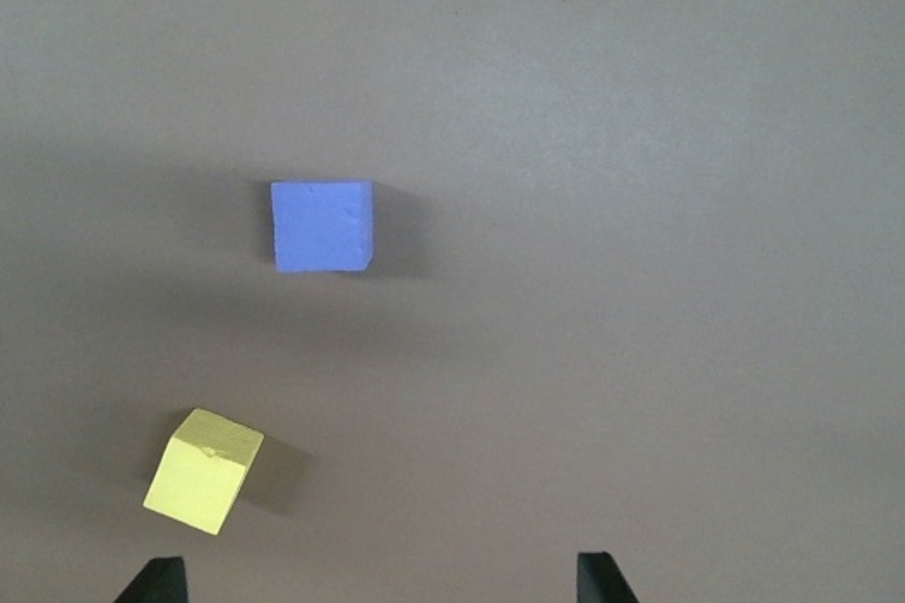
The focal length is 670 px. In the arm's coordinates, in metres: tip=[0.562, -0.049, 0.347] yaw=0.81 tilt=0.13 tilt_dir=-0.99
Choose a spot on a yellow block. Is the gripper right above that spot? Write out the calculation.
Yellow block: at (211, 449)
Going straight down, the gripper lands at: (421, 292)
Gap right in the image ≈ -0.154 m
Gap up in the image ≈ -0.107 m
Image right, in the arm's axes = (cos(yaw), sin(yaw)) = (cos(0.81), sin(0.81)) = (0.689, 0.724)
Image up, in the arm's axes = (-sin(yaw), cos(yaw)) = (-0.724, 0.689)
Move = gap right * image right + gap up * image up = -0.154 * (0.689, 0.724) + (-0.107) * (-0.724, 0.689) = (-0.029, -0.185) m
Goal = tip + move = (0.562, -0.049) + (-0.029, -0.185) = (0.533, -0.234) m
Distance to move = sqrt((-0.029)^2 + (-0.185)^2) = 0.187 m
Lined up (within 0.02 m)? 0.187 >= 0.02, so no
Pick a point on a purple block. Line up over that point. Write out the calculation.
Purple block: at (323, 218)
Going straight down, the gripper lands at: (421, 292)
Gap right in the image ≈ -0.063 m
Gap up in the image ≈ 0.062 m
Image right, in the arm's axes = (cos(yaw), sin(yaw)) = (cos(0.81), sin(0.81)) = (0.689, 0.724)
Image up, in the arm's axes = (-sin(yaw), cos(yaw)) = (-0.724, 0.689)
Move = gap right * image right + gap up * image up = -0.063 * (0.689, 0.724) + 0.062 * (-0.724, 0.689) = (-0.088, -0.003) m
Goal = tip + move = (0.562, -0.049) + (-0.088, -0.003) = (0.474, -0.052) m
Distance to move = sqrt((-0.088)^2 + (-0.003)^2) = 0.088 m
Lined up already (within 0.02 m)? 0.088 >= 0.02, so no
